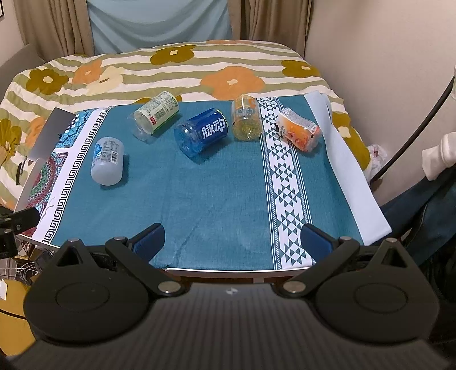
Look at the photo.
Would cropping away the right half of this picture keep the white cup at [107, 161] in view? yes
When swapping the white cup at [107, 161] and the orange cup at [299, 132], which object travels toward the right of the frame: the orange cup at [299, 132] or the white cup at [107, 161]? the white cup
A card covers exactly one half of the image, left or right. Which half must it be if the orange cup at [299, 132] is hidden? right
